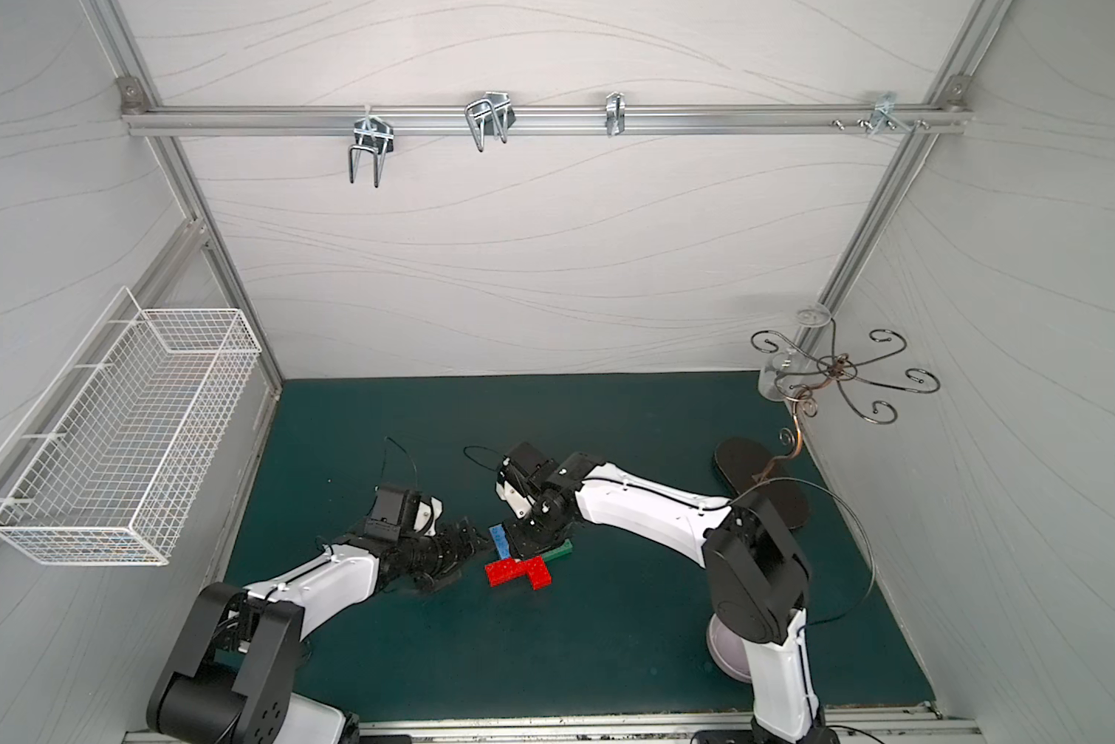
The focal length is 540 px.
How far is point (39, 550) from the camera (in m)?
0.584
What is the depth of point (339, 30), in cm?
75.7
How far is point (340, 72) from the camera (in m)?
0.792
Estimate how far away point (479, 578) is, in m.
0.899
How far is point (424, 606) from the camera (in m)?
0.898
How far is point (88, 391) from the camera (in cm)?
67.7
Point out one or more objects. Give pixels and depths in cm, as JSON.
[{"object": "copper jewelry stand", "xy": [770, 485], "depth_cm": 104.0}, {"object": "white wire basket", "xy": [114, 456], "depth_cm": 70.3}]
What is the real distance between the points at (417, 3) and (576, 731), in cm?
104.6
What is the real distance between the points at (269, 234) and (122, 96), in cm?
26.9
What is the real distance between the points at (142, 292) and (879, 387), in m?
1.095
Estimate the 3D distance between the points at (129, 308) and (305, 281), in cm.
33.5
